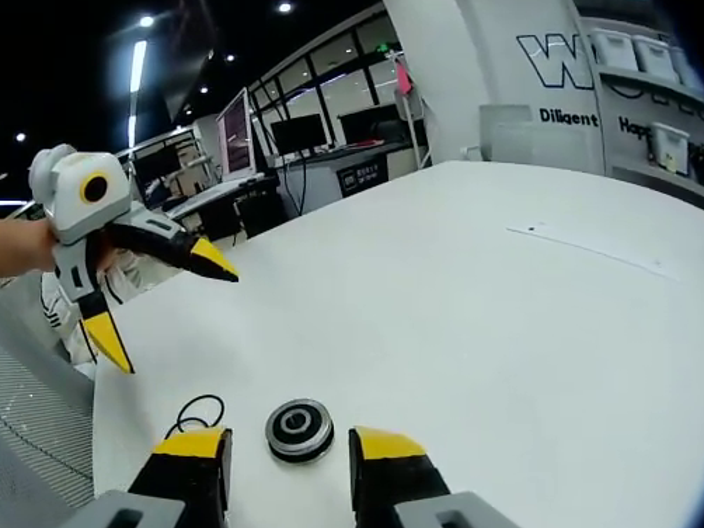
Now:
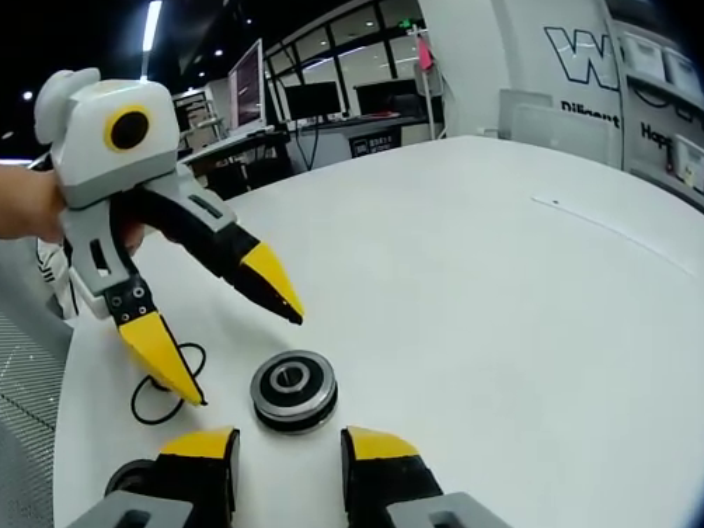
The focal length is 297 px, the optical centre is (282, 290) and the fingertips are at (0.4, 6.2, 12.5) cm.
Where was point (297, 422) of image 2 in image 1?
[303, 455]
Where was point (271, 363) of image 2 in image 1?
[280, 410]
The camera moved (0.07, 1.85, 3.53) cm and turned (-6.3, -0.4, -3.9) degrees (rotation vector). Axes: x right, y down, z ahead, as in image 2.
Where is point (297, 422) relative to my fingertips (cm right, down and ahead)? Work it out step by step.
In image 1: (303, 455)
Lens distortion: too large to triangulate
Estimated depth ~ 12.6 cm
Right of the camera ~ 0.7 cm
Down from the camera ~ 6.0 cm
From the fingertips = (right, down, depth) - fingertips = (0.7, 6.0, 12.6) - (0.4, 6.2, 12.5) = (0.3, -0.2, 0.1) cm
Between the fingers? yes
